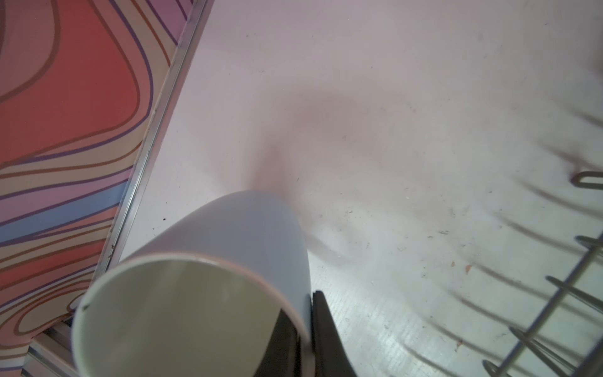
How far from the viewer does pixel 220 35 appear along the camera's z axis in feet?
0.66

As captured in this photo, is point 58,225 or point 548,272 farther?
point 58,225

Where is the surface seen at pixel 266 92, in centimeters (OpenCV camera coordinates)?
(-3.4, -8.0, 19.6)

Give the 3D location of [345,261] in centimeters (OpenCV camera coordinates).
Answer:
(3.8, 6.6, 19.2)

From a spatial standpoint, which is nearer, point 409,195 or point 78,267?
point 409,195

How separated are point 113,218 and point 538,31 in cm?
47.5

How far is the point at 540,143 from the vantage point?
0.17 metres

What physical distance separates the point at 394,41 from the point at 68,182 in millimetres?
338

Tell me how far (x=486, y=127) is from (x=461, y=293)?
0.13 m

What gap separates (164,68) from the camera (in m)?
0.26

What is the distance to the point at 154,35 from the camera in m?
0.23

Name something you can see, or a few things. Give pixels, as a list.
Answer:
- blue mug (248,235)

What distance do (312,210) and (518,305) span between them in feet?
0.60

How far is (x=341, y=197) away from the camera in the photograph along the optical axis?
190mm

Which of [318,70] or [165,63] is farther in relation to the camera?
[165,63]

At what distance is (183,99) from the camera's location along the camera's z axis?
0.21m

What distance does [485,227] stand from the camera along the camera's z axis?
0.574 feet

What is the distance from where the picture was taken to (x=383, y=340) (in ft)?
0.62
